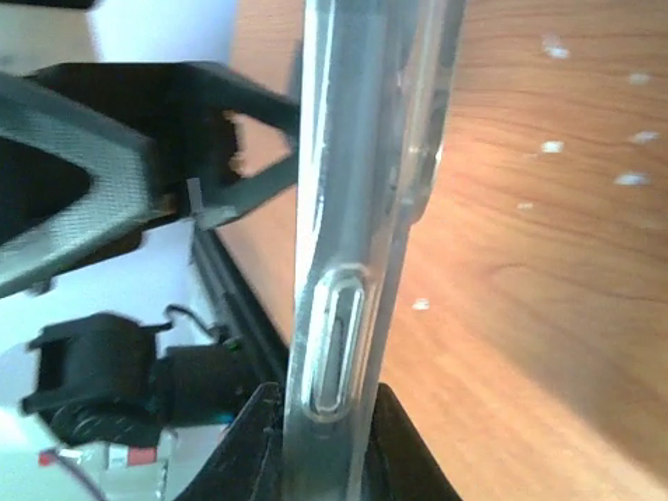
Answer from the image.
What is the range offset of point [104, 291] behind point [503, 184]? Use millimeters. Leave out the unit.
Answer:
498
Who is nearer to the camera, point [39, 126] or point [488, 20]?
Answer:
point [39, 126]
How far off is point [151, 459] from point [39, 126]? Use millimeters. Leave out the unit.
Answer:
649
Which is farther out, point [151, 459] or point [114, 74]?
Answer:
point [151, 459]
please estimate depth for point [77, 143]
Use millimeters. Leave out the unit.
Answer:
119
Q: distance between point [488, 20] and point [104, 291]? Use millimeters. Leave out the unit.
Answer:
617
